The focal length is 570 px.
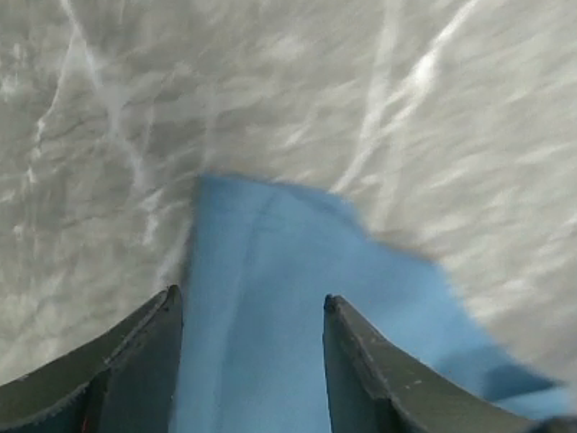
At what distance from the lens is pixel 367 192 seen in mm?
264

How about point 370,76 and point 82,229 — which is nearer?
point 82,229

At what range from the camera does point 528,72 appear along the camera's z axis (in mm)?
307

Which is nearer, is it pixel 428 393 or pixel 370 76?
pixel 428 393

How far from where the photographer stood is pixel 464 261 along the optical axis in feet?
1.06

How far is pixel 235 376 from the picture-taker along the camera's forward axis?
0.25 meters

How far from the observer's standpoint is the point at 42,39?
16.9 cm

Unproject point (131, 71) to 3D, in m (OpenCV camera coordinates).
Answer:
(-0.052, -0.048, 0.187)

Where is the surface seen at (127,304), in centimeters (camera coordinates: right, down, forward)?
(-6.1, 3.3, 20.9)

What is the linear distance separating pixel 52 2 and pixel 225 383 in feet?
0.54

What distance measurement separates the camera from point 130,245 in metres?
0.20

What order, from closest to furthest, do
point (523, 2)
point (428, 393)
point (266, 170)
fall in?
point (428, 393)
point (266, 170)
point (523, 2)

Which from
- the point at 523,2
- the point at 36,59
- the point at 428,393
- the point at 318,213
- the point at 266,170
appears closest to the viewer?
the point at 428,393

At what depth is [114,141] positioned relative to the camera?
0.623 feet

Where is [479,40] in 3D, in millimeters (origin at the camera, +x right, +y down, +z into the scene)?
(93, -85, 277)

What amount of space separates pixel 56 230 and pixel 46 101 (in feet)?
0.14

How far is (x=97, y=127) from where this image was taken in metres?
0.18

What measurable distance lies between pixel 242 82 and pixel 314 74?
0.110 ft

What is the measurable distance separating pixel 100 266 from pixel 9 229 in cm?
3.4

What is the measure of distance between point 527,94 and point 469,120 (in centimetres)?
4.7

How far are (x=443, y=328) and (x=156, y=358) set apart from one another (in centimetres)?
24.7

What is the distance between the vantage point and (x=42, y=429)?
0.06 meters

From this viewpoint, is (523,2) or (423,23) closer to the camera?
(423,23)
